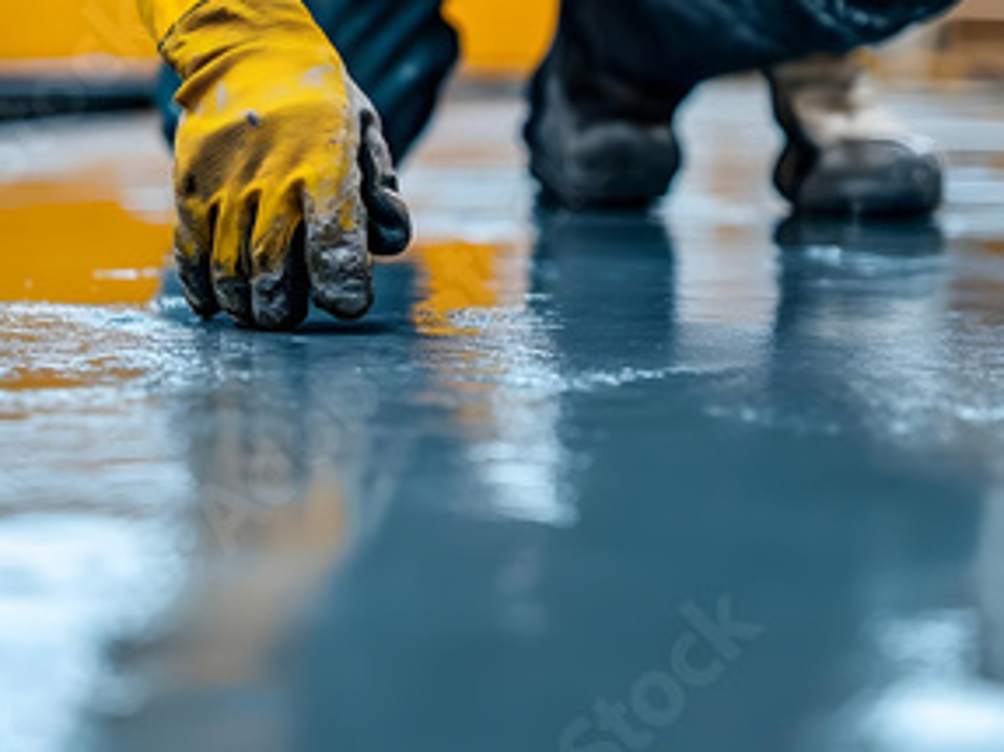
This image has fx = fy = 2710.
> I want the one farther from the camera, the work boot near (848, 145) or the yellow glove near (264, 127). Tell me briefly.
The work boot, it's more distant.
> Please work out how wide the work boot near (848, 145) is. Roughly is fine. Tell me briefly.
The work boot near (848, 145): about 10 centimeters.
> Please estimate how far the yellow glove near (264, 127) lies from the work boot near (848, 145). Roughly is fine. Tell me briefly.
Around 79 centimeters.
